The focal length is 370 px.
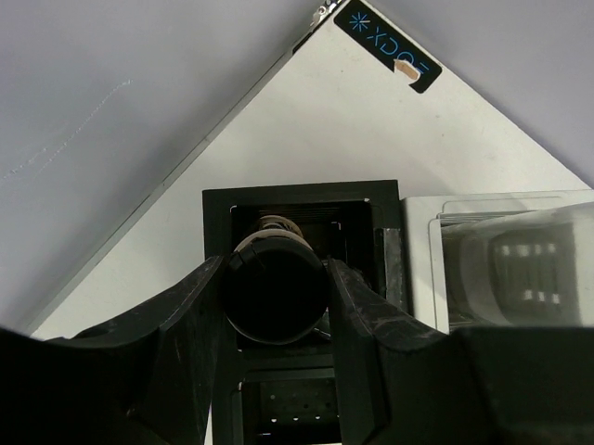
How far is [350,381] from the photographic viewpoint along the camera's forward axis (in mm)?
107

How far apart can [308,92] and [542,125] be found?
0.212 metres

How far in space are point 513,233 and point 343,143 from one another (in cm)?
18.6

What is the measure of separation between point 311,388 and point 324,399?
0.043 feet

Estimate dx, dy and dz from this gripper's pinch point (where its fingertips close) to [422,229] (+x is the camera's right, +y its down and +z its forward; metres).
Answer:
(0.076, -0.015, 0.045)

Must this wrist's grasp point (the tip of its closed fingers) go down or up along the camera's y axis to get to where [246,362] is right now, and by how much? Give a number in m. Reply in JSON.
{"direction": "down", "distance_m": 0.054}

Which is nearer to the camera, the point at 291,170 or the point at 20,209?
the point at 20,209

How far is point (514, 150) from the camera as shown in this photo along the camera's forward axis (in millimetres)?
335

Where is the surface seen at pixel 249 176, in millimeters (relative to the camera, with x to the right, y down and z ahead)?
(-37, -44, 329)

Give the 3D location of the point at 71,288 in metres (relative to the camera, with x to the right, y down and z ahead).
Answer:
(-0.193, 0.056, 0.320)

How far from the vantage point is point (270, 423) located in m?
0.290

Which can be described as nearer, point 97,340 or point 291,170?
point 97,340

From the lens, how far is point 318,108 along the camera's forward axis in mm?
336

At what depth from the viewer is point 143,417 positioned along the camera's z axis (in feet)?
0.237

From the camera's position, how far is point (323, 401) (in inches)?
11.56

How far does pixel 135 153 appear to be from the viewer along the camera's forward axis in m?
0.296

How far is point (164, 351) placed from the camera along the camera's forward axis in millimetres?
84

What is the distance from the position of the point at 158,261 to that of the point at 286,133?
6.39 inches

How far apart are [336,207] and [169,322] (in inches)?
5.44

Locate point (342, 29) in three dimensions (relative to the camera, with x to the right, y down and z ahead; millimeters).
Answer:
(50, -187, 344)

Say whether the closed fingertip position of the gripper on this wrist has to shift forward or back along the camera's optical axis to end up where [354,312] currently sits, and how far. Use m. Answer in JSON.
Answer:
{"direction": "back", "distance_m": 0.051}

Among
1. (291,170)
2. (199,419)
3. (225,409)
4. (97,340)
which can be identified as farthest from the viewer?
(291,170)

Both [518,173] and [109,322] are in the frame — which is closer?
[109,322]

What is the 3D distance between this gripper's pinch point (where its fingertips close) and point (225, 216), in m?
0.057

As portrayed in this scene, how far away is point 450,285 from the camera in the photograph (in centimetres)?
19.3

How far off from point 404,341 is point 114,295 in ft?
1.015

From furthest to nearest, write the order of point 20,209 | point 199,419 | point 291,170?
point 291,170 > point 20,209 > point 199,419
